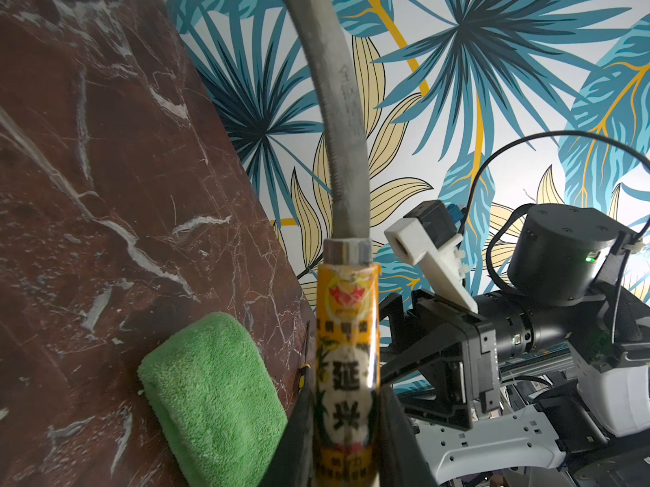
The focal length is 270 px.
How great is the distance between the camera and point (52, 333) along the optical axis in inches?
7.24

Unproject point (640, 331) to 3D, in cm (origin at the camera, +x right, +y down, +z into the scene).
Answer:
(24.3, 6.4, 19.0)

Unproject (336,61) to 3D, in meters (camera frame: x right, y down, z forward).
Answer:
(0.003, -0.040, 0.064)

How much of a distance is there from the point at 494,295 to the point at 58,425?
324 mm

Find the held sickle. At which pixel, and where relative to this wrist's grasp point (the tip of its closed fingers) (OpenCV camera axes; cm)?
(346, 337), offset (-0.3, -2.9, -2.9)

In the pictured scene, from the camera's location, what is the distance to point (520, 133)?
0.51m

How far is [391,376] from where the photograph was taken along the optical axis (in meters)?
0.20

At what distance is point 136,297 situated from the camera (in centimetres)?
24.3

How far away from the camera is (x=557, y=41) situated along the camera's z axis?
17.96 inches

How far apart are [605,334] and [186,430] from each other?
1.070ft

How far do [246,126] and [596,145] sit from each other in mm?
704

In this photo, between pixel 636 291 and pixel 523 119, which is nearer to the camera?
pixel 523 119

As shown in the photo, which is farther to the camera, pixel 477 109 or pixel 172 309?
pixel 477 109

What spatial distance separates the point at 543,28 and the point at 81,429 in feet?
2.50

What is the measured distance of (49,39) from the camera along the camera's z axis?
24.8cm

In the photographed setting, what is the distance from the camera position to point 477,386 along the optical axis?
182 millimetres

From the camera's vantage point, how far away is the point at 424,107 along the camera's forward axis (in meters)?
0.52

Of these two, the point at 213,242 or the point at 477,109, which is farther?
the point at 477,109
